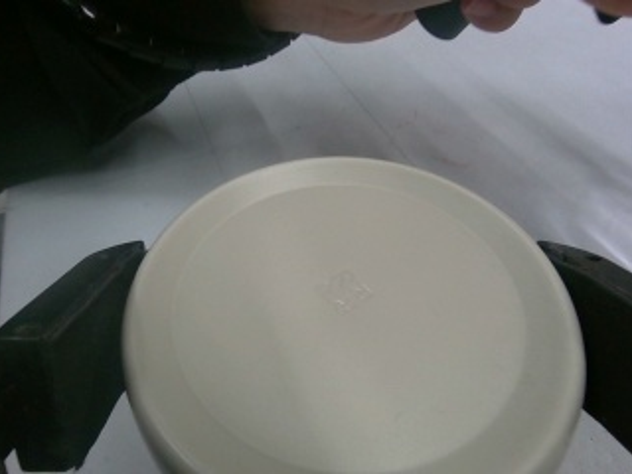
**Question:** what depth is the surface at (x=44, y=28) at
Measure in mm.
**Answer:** About 162 mm from the camera.

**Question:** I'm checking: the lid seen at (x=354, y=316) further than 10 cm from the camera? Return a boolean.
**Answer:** False

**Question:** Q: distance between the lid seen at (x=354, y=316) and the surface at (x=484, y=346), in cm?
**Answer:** approx 2.1 cm

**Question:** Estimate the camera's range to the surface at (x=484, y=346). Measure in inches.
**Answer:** I'd say 2.7 in.

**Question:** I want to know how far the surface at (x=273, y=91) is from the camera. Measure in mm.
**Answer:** Looks like 266 mm.

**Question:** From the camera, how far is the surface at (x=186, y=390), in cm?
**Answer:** That's 6.4 cm.

